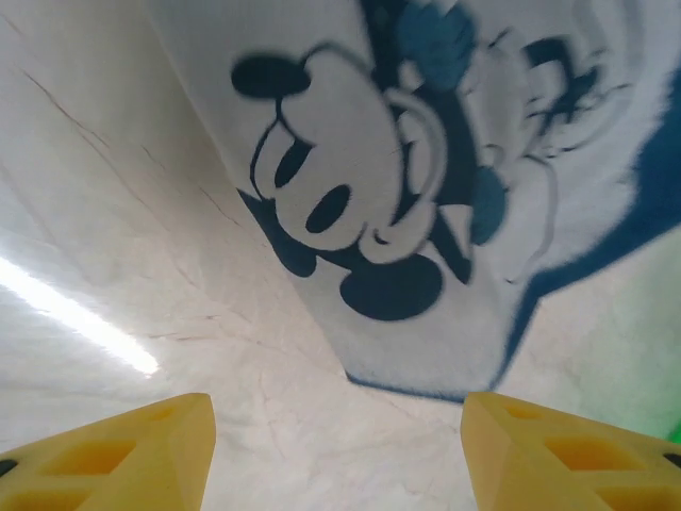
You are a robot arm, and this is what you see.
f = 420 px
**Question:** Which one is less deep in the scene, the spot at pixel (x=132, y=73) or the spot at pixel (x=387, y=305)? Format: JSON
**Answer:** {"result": "spot at pixel (x=132, y=73)"}

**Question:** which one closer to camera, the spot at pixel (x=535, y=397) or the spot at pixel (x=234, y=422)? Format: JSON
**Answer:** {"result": "spot at pixel (x=234, y=422)"}

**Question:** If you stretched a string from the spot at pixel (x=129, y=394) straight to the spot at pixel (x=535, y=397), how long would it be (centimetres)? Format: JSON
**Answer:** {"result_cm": 23.8}

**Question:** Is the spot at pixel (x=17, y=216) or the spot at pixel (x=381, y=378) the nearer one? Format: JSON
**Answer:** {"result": "spot at pixel (x=17, y=216)"}

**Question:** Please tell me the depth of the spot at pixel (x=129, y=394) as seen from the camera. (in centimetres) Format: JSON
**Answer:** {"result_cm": 14.5}

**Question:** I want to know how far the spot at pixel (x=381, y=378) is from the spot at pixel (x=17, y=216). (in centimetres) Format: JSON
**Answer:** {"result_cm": 15.2}

